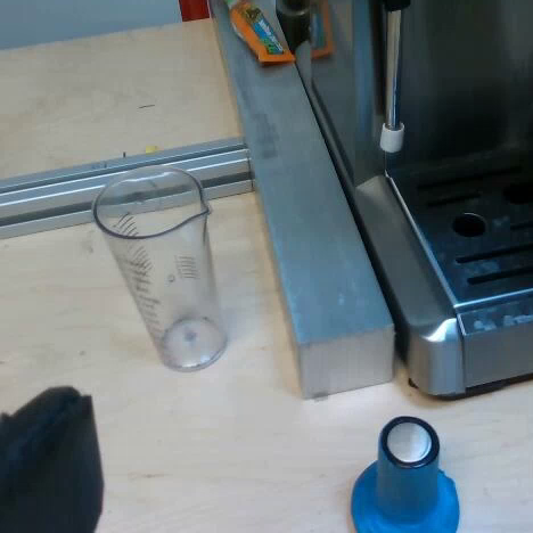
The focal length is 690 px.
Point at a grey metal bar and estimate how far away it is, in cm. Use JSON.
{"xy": [338, 316], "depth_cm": 35.5}
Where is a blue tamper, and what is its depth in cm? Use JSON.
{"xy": [401, 493], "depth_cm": 29.1}
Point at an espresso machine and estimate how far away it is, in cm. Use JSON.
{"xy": [485, 114], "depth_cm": 40.9}
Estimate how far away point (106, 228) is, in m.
0.316
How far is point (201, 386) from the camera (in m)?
0.392
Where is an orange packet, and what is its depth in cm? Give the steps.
Location: (249, 23)
Opposite edges: (241, 37), (265, 19)
Apparent span = √((265 - 241)² + (37 - 19)²) = 30 px
True span ≈ 2.4 cm
Distance = focal length × true span / apparent span = 690 × 2.4 / 30 = 55.2 cm
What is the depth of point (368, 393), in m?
0.381
